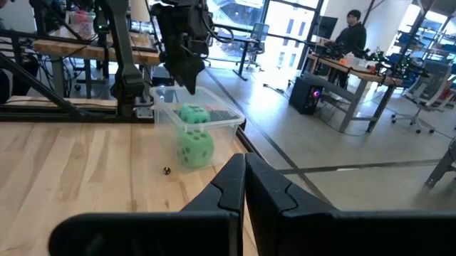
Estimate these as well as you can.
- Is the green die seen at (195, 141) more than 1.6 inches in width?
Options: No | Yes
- Yes
